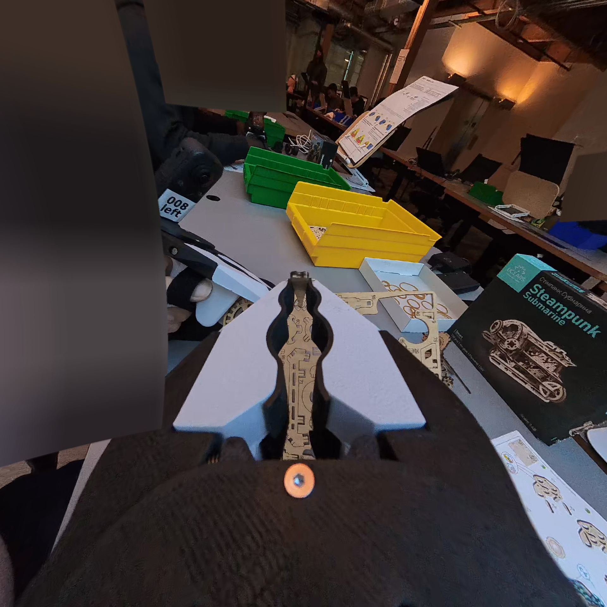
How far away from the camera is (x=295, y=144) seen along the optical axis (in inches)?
59.13

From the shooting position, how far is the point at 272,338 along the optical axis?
9.4 cm

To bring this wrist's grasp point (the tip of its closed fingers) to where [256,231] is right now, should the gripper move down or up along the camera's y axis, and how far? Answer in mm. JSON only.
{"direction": "up", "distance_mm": 151}

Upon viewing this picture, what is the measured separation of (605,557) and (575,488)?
0.069 m

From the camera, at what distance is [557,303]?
1.049 feet

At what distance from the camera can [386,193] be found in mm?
4351

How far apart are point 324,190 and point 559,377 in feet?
1.792

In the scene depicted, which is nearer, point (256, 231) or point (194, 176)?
point (194, 176)

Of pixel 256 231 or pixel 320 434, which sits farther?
pixel 256 231

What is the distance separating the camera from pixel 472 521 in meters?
0.045

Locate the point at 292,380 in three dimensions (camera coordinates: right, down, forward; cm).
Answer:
(-0.8, 6.0, 20.0)

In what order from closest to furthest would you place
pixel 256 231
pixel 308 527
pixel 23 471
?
pixel 308 527
pixel 256 231
pixel 23 471

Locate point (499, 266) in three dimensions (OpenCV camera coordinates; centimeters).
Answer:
(171.6, -32.5, 222.5)

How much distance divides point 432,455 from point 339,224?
438mm

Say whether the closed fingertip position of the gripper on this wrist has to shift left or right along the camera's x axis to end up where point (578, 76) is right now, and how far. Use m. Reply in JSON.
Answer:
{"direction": "right", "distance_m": 4.683}

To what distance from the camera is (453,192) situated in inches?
76.51

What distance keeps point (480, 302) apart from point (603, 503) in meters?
0.268

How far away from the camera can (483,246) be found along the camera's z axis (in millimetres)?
2928

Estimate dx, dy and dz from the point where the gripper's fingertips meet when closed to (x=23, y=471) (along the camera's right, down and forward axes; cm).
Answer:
(-76.5, 47.4, 54.4)

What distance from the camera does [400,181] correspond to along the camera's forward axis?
9.866 feet

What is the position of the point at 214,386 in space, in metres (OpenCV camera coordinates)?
(-0.026, 0.024, 0.074)

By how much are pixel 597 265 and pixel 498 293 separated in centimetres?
158.2

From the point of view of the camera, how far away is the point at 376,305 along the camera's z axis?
0.199 metres

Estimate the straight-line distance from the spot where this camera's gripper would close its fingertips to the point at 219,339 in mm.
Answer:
73

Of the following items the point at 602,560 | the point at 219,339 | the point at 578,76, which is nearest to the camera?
the point at 219,339

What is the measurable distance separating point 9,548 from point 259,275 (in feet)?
1.333
